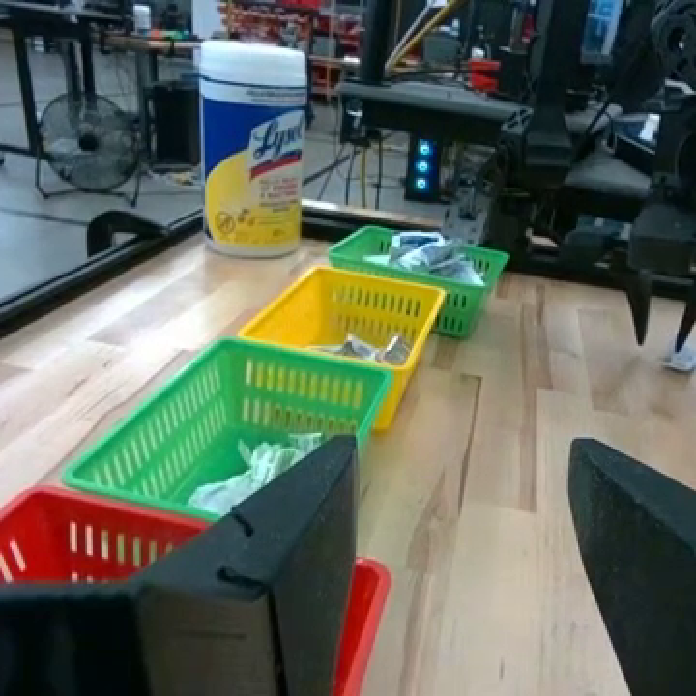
Does the yellow plastic tray at pixel [339, 302] lie closer than 30 cm to the tips of the claw? (yes/no)
Answer: No.
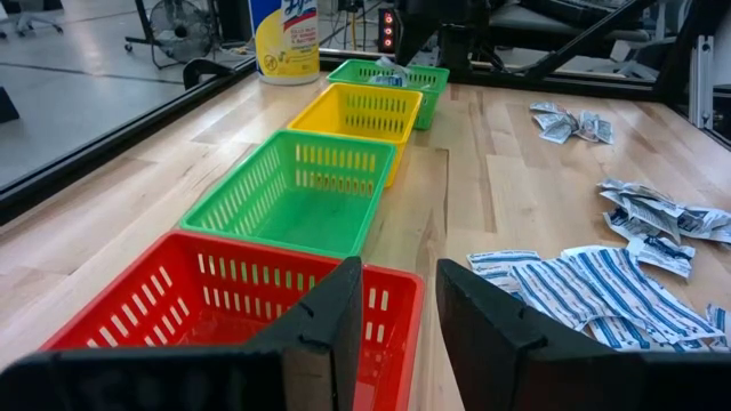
Does the red basket at pixel [207, 287] lie closer than 10 cm to the tips of the claw? (yes/no)
Answer: No.
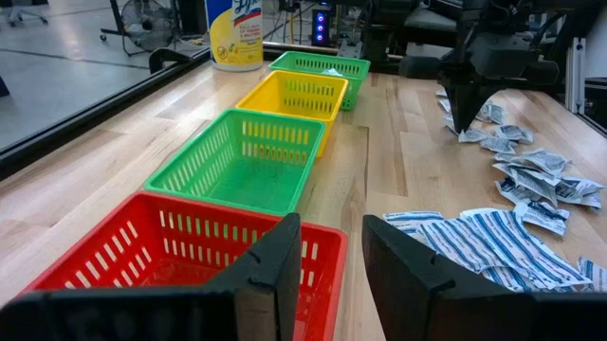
Does the red basket at pixel [165, 242] lie closer than 40 cm to the tips of the claw? (yes/no)
Answer: Yes.
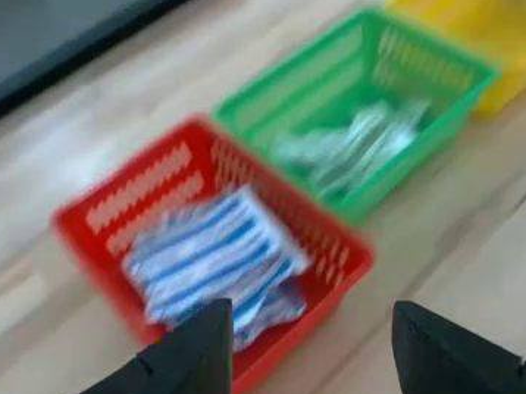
Does the red tray at pixel [194, 165] lie closer than 30 cm to the tips of the claw? (yes/no)
Answer: Yes.
